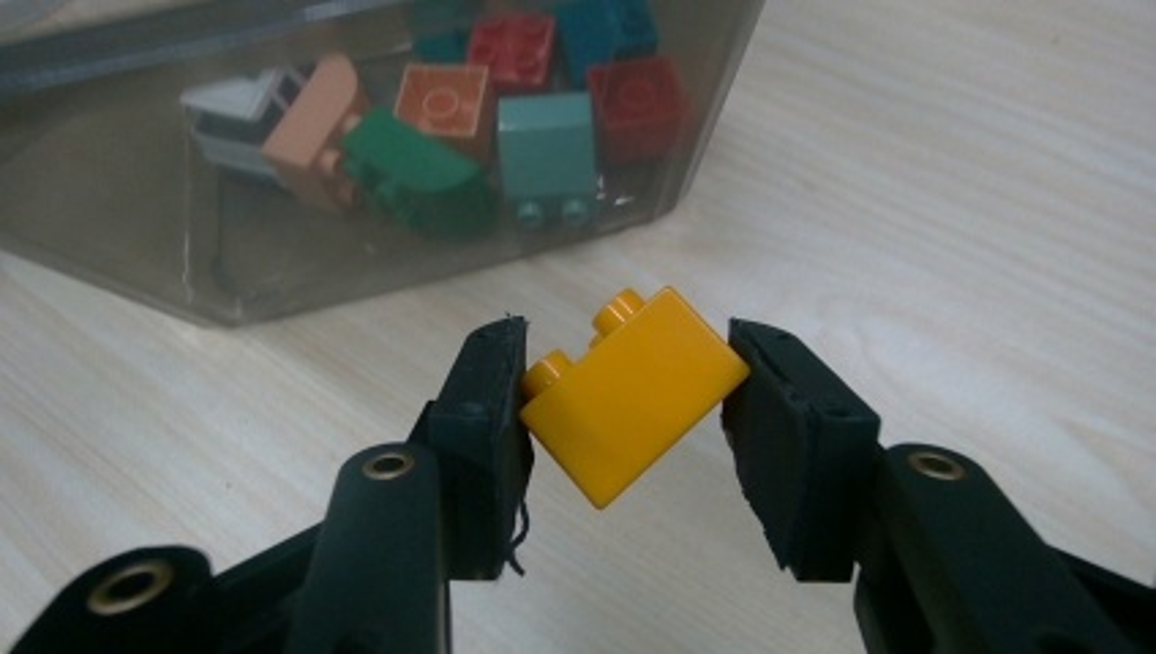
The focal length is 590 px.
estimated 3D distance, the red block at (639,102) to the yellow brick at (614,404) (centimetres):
9.2
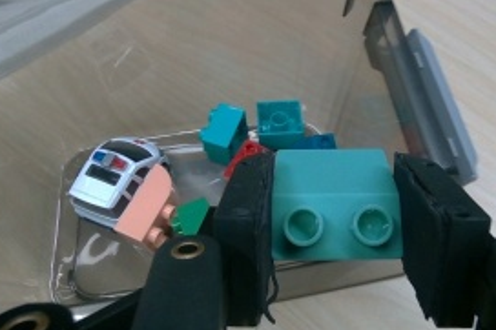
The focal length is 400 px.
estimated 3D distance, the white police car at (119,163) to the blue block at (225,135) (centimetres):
6.7
